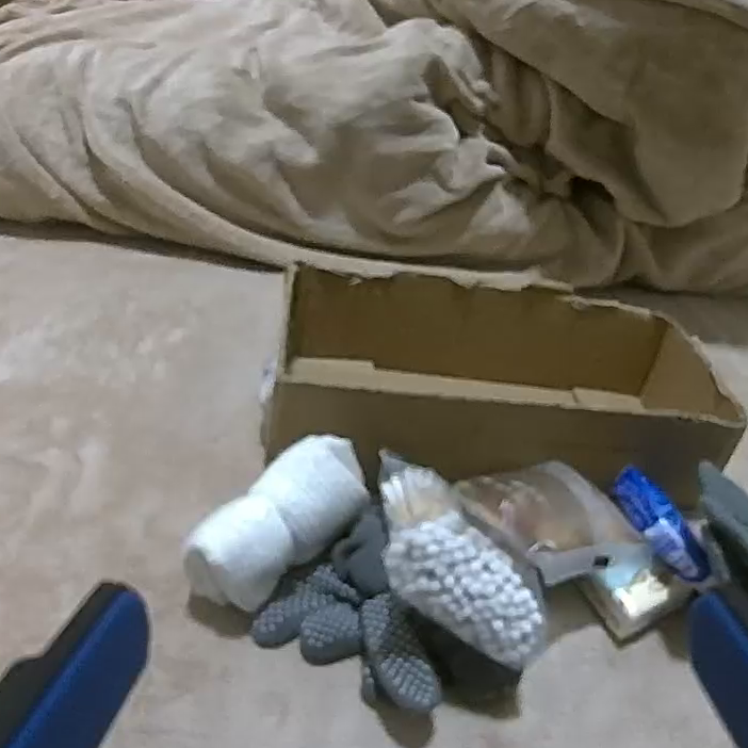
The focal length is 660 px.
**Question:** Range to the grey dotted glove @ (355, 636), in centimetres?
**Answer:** 25.9 centimetres

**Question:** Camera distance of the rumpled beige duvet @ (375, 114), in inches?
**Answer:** 18.9 inches

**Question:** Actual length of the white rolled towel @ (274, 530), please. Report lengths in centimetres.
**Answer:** 9.2 centimetres

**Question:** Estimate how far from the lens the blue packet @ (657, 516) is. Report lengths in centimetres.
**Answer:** 28.9 centimetres

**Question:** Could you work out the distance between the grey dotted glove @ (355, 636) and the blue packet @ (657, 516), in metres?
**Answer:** 0.148 metres

